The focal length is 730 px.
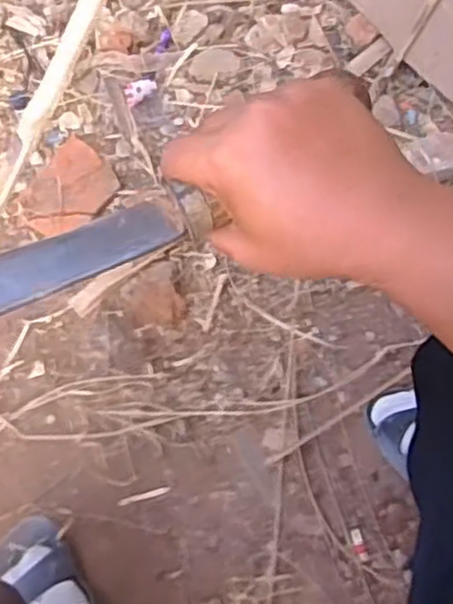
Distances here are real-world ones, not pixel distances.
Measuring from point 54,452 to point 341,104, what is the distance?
702 millimetres

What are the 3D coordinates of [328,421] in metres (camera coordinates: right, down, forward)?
(0.123, 0.137, 0.911)

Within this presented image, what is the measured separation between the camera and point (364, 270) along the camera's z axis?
0.342 metres

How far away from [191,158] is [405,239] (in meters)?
0.106

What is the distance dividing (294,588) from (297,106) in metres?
0.621

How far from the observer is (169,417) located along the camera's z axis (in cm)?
90.2

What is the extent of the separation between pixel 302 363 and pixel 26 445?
349mm

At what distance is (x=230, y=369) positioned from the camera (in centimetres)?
92.2

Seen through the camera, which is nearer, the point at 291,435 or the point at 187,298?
the point at 291,435

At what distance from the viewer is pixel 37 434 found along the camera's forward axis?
94.0 centimetres

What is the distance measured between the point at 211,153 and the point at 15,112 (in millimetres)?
866

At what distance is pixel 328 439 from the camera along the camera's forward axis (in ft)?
2.958

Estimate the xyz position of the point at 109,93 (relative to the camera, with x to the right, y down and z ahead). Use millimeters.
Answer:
(-183, -328, 1107)

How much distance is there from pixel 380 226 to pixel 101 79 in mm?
878

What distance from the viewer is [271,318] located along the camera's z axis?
0.963 metres

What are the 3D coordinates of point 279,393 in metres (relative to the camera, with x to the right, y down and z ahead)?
(0.065, 0.105, 0.921)

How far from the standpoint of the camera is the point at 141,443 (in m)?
0.900

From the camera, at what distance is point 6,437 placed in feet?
3.044

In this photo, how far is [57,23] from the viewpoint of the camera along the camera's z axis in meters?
1.095
